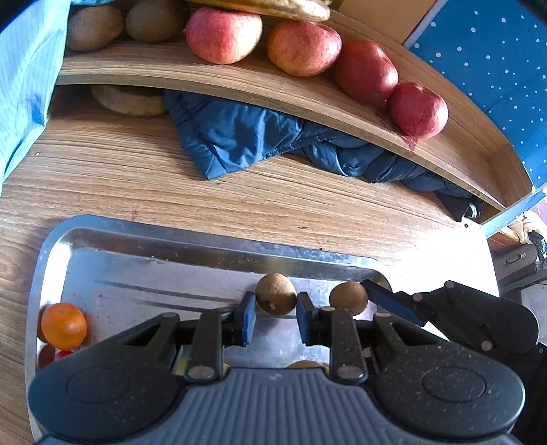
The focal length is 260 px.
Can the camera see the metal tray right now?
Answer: yes
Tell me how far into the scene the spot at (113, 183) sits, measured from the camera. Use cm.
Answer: approx. 17.8 centimeters
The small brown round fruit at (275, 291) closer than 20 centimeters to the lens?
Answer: yes
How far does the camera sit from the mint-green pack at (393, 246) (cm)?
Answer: not visible
